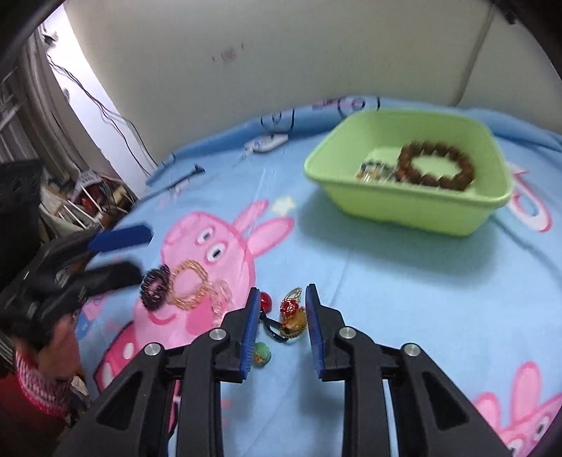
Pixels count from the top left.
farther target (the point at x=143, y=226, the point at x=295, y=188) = The point at x=295, y=188
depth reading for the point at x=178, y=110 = 44.8 centimeters
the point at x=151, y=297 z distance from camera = 22.7 centimeters
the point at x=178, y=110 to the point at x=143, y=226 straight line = 47.5 centimeters
